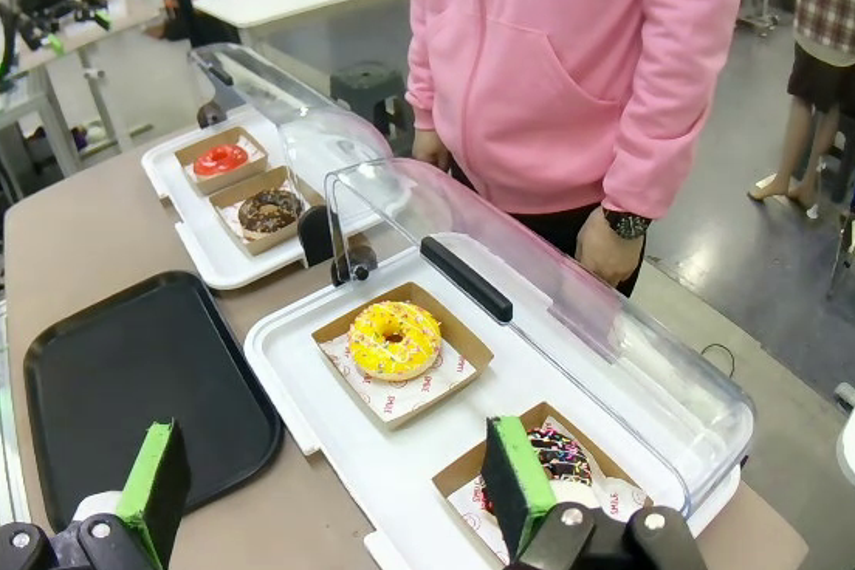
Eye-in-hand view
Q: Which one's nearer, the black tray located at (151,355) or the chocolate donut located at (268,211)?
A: black tray
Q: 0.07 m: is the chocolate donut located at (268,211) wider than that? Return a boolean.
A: true
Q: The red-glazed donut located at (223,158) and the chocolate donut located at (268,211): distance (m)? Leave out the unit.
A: 0.163
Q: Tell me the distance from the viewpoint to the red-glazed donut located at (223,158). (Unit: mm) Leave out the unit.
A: 841
